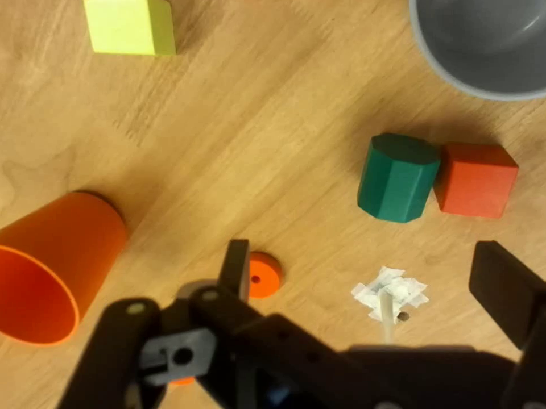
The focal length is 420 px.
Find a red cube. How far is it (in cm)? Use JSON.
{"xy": [476, 188], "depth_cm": 22.1}
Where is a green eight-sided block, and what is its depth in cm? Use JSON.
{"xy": [399, 179], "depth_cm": 21.7}
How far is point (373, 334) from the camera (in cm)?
32.9
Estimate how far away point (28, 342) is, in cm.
26.0
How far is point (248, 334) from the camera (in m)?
0.092
